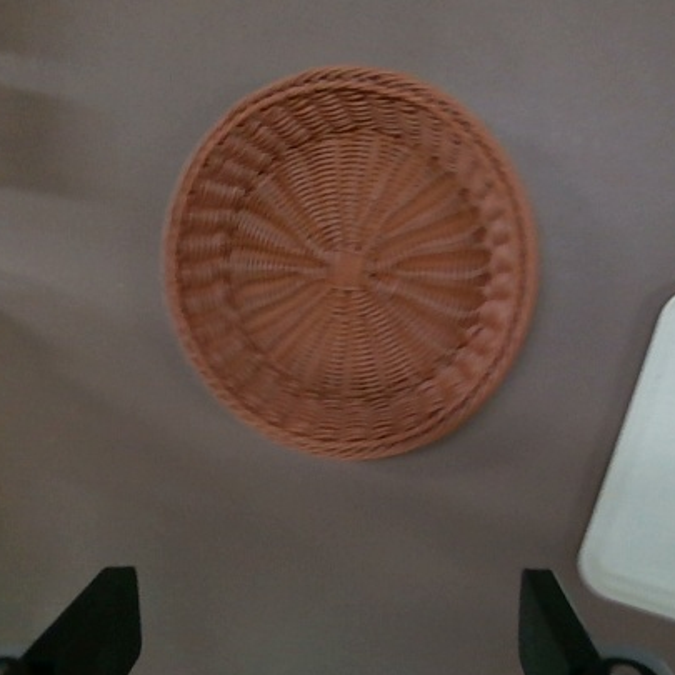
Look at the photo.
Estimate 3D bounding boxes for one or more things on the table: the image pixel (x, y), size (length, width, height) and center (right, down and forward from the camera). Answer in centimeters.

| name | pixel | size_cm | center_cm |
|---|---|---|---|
| brown wicker basket | [350, 254] | [28.2, 28.1, 6.0] | [0.9, -5.3, 51.6] |

